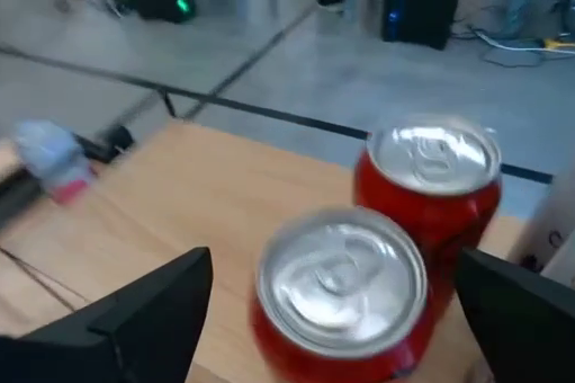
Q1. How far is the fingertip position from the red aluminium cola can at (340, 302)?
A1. 1.4 centimetres

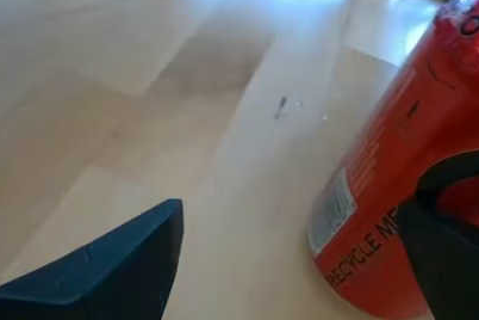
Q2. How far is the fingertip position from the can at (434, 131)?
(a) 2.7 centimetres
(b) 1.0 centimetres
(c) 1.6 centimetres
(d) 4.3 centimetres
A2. (d) 4.3 centimetres

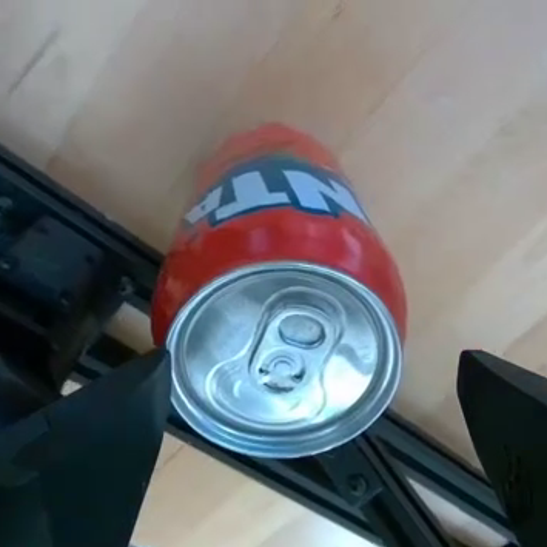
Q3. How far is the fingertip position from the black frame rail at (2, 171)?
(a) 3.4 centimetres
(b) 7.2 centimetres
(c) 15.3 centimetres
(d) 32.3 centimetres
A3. (c) 15.3 centimetres

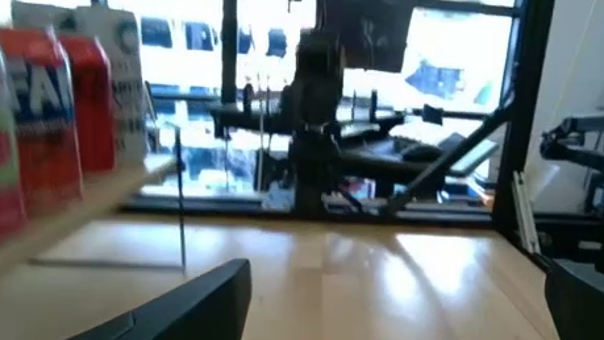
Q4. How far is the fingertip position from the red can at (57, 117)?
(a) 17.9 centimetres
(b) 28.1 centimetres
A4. (b) 28.1 centimetres

